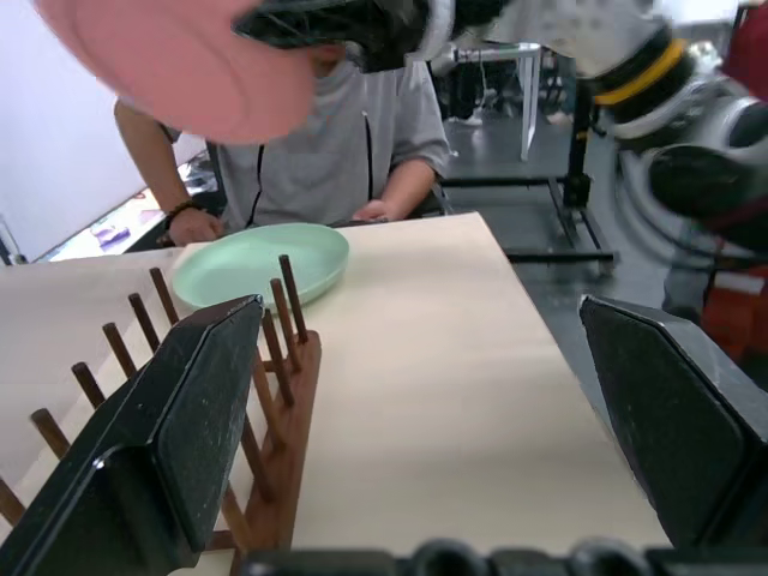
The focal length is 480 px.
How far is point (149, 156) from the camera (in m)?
0.956
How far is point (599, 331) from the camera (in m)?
0.096
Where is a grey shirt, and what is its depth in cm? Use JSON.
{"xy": [349, 143], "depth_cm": 91.6}
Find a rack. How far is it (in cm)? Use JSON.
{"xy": [287, 459], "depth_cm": 28.9}
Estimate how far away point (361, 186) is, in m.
0.954
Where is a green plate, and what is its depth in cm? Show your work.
Pixel: (258, 263)
Edge pixels: (173, 268), (346, 268)
Size in pixels = 346 − 173 = 173 px
True size ≈ 19.3 cm
Distance = focal length × true size / size in pixels = 480 × 19.3 / 173 = 53.5 cm
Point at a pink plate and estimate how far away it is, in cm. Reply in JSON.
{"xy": [180, 60], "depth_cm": 27.0}
